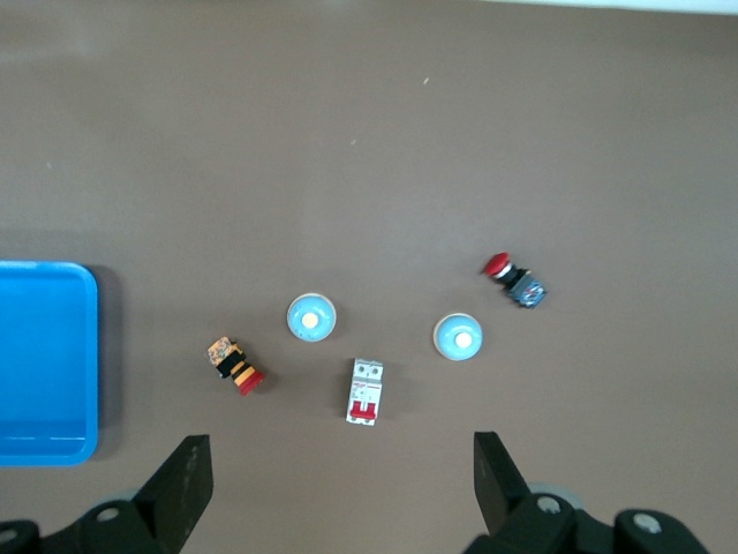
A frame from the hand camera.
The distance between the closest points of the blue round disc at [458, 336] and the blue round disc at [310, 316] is 131 mm.
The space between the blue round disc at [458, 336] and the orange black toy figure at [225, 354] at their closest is 227 mm.
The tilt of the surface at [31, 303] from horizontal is 1°.
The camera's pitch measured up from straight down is 2°.
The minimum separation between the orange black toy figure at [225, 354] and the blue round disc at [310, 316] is 67 mm.
